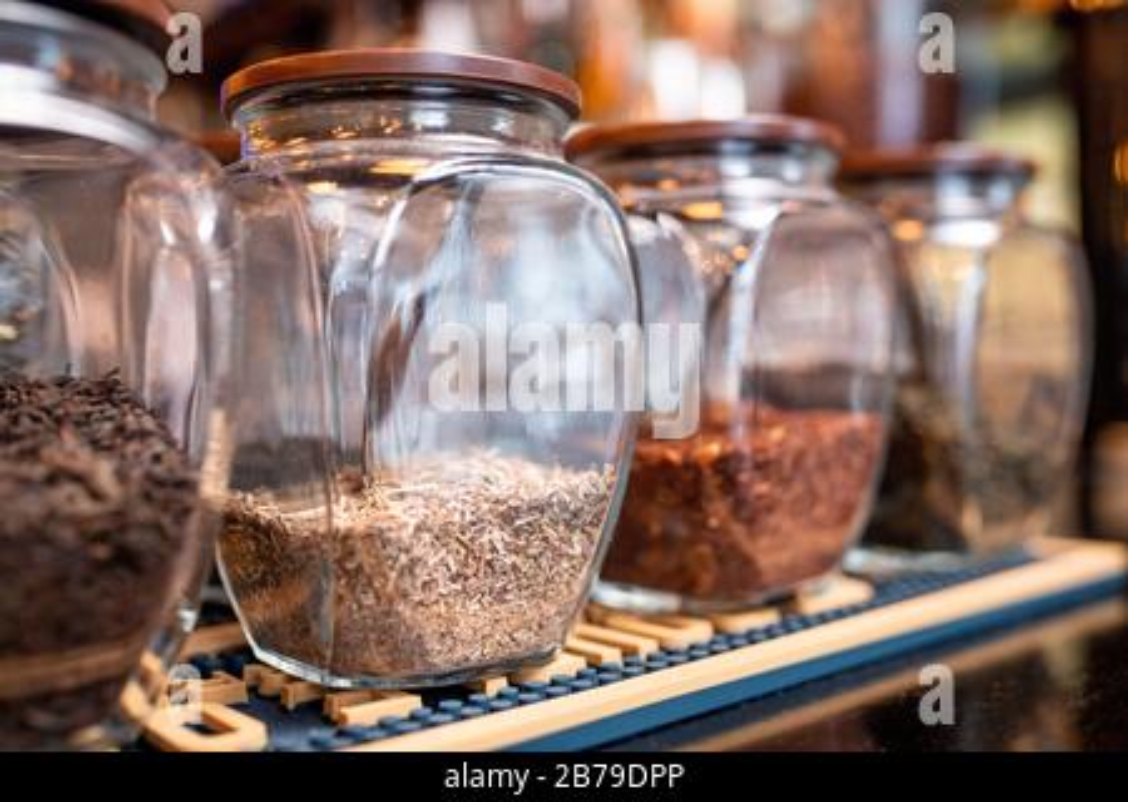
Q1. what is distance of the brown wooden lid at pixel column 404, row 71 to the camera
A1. About 511 mm

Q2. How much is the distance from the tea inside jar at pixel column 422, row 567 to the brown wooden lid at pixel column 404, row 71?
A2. About 144 mm

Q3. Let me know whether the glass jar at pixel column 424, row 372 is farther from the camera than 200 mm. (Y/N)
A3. Y

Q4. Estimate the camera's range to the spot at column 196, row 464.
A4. About 475 mm

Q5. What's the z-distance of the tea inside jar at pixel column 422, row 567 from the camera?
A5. About 508 mm

